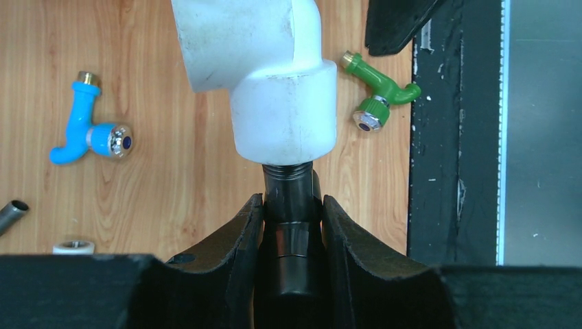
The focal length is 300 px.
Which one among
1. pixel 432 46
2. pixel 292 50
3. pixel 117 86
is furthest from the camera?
pixel 432 46

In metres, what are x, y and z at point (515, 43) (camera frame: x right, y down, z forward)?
(0.292, -0.165, 0.391)

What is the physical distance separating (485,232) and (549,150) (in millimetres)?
143

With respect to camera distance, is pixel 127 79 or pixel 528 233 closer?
pixel 127 79

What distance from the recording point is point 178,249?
0.359 meters

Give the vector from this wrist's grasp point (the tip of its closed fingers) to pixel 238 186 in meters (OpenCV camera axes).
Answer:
(-0.070, 0.006, 0.216)

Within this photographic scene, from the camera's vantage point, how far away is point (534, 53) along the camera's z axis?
1.289ft

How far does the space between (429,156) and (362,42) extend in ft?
0.560

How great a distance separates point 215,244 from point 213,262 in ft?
0.051

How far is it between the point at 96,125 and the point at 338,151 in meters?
0.280

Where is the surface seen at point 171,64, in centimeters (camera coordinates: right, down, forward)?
(-15.1, -12.6, 35.9)

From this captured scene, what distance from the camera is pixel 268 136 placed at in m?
0.092

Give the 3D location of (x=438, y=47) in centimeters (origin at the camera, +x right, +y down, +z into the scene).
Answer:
(18.5, -15.6, 38.3)

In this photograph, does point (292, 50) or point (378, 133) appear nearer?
point (292, 50)

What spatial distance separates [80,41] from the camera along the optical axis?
35.1 cm

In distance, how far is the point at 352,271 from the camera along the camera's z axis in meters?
0.077

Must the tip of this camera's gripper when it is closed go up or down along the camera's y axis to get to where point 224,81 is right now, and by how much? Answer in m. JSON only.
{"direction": "up", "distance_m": 0.042}

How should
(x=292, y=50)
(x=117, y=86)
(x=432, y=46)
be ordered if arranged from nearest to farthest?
(x=292, y=50) → (x=117, y=86) → (x=432, y=46)

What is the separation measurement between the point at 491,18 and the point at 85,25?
0.512 metres

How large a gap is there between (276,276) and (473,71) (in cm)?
40.6

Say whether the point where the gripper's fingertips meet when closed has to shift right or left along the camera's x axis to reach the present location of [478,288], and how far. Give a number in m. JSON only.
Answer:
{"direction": "right", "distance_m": 0.022}

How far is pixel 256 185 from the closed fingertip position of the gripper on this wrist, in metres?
0.223

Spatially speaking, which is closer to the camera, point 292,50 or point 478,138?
point 292,50

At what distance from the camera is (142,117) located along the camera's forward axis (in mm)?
356

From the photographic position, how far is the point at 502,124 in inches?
15.27

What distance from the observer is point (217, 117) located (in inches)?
14.31

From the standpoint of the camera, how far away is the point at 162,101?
358mm
